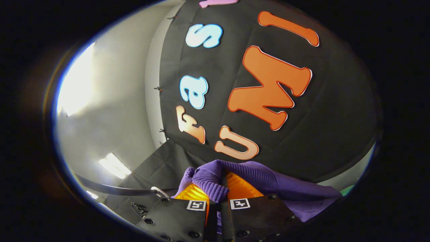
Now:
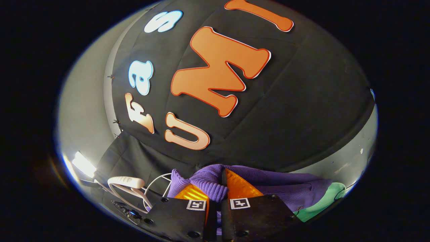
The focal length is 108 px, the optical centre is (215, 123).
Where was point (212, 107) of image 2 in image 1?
[264, 121]
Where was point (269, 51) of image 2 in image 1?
[310, 70]
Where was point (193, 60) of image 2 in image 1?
[248, 79]
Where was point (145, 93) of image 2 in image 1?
[200, 107]
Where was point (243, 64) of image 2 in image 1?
[291, 83]
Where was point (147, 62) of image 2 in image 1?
[201, 78]
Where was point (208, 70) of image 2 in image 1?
[262, 89]
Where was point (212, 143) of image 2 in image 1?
[260, 154]
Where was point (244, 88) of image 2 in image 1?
[292, 105]
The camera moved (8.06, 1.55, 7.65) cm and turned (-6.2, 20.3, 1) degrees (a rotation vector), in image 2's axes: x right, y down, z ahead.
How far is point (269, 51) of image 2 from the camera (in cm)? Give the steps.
Same point in image 1: (310, 70)
Lens distortion: too large to triangulate
Depth ≈ 29.7 cm
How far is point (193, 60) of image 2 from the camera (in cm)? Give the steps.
Same point in image 1: (248, 79)
Lens distortion: too large to triangulate
Depth ≈ 38.6 cm
